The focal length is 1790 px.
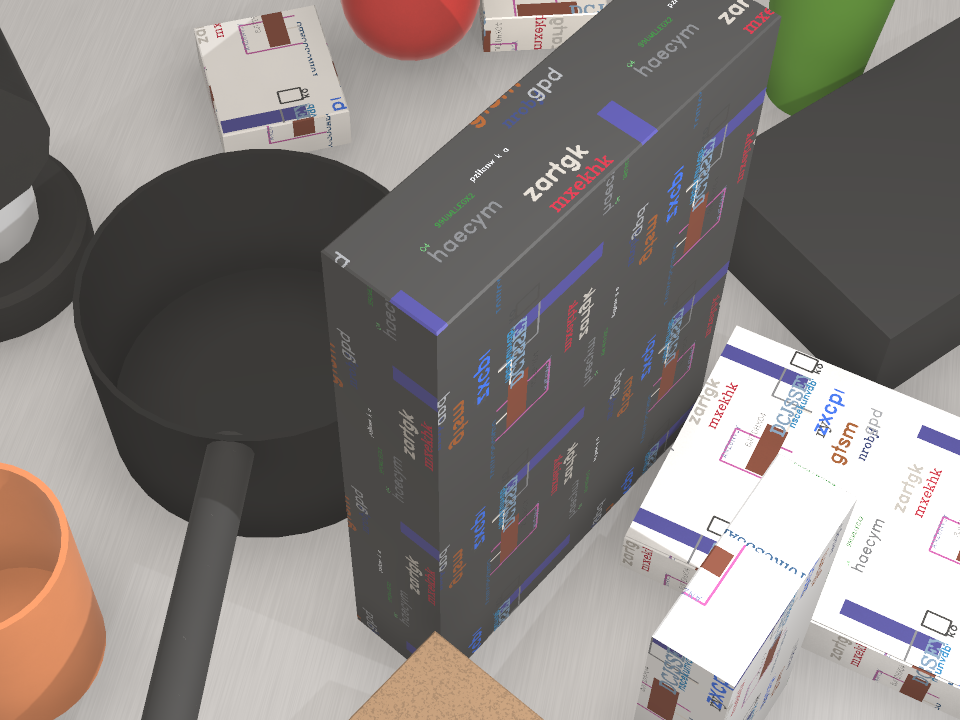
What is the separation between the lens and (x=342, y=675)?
83.4cm

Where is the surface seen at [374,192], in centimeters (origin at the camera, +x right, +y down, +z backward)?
(-5.2, -8.2, -88.0)

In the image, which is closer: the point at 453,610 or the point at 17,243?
the point at 453,610

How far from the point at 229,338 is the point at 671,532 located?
10.07 inches

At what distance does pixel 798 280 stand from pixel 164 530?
342mm

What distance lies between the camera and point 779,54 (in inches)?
39.30

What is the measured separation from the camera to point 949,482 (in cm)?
86.4

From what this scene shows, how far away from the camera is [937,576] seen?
83.5cm

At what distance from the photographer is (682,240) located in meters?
0.735

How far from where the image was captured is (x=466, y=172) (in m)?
0.631

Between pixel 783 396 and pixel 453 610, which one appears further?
pixel 783 396

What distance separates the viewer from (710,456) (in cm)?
87.0

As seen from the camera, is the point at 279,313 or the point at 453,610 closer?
the point at 453,610

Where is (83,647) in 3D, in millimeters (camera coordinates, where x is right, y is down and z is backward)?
(-178, 129, -805)

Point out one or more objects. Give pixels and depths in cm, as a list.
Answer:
- pot (216, 357): 92.8 cm

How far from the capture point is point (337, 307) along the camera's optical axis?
0.632 m

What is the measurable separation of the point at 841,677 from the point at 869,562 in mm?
55

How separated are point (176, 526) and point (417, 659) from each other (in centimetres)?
19.0
